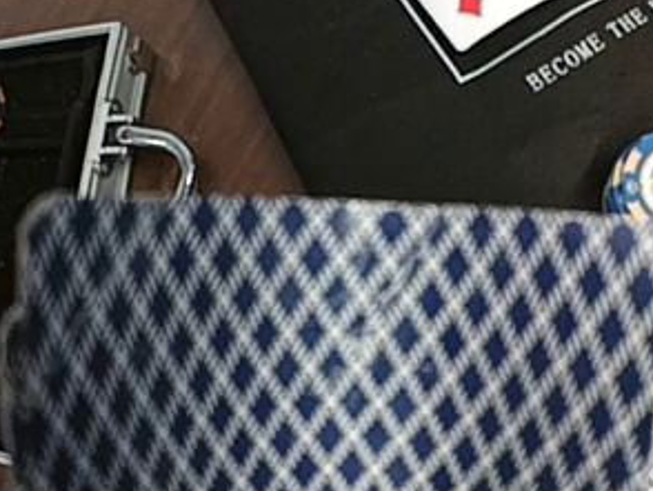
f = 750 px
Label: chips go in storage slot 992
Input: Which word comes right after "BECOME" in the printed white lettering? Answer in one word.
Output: The
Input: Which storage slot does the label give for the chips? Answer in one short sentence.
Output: The chips go in storage slot 992.
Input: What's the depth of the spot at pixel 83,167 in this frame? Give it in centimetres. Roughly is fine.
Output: 31
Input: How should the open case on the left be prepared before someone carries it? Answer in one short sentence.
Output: Close and latch it before lifting it by the handle.
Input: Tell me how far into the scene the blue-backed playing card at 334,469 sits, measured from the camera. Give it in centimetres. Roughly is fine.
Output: 5
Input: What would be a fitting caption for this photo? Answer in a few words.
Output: Checked card back in close-up
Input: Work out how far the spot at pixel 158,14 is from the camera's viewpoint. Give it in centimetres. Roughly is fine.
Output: 36
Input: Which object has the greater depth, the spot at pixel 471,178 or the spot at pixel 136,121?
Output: spot at pixel 136,121
